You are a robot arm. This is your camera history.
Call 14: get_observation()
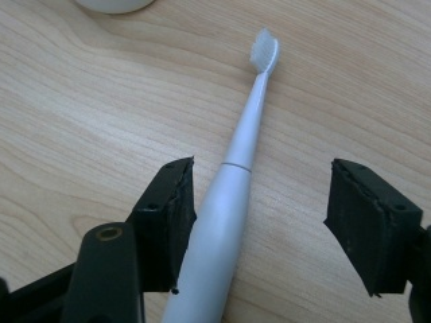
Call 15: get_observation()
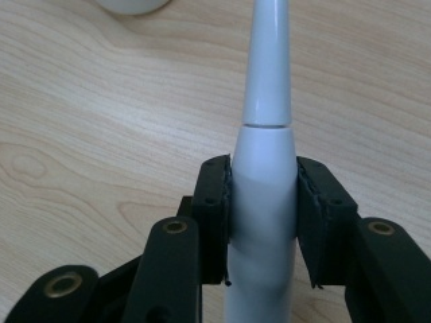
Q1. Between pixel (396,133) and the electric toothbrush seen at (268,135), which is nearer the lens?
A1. the electric toothbrush seen at (268,135)

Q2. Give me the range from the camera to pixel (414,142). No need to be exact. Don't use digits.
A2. one hundred fifty-seven millimetres

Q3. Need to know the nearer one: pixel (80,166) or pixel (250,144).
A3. pixel (250,144)

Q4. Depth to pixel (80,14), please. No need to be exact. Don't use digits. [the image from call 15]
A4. two hundred fourteen millimetres

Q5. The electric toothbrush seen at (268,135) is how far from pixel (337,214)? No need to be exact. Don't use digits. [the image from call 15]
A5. thirty millimetres

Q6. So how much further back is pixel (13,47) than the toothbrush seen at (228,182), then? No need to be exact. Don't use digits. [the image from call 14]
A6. forty-nine millimetres

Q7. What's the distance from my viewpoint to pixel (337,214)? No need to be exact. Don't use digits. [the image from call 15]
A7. seventy millimetres

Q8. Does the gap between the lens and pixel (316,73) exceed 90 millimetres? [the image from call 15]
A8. yes

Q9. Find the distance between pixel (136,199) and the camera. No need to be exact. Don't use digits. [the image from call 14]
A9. one hundred fifty-eight millimetres

